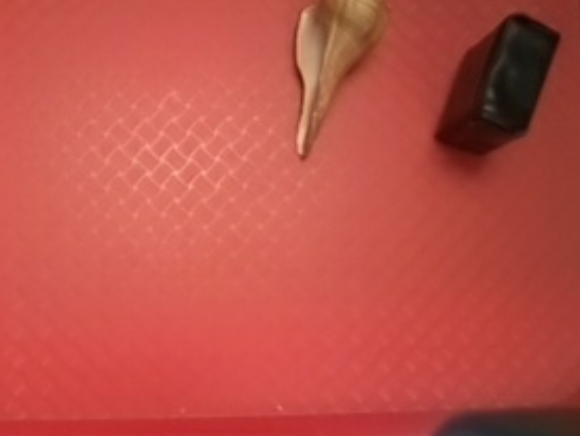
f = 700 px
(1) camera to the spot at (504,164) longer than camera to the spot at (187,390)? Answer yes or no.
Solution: yes
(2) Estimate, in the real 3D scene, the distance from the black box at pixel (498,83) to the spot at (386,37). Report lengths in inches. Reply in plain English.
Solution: Straight-line distance, the black box at pixel (498,83) to the spot at (386,37): 2.5 inches.
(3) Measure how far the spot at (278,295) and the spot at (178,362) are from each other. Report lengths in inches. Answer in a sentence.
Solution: The distance of the spot at (278,295) from the spot at (178,362) is about 2.0 inches.
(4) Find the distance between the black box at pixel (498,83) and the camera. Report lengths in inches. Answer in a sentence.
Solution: The black box at pixel (498,83) appears at a camera distance of 11.0 inches.
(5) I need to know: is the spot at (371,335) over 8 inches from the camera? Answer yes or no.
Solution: yes
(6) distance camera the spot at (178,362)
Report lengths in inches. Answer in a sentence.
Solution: The camera sees the spot at (178,362) at a depth of 11.1 inches.
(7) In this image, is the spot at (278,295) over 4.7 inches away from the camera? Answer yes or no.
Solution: yes
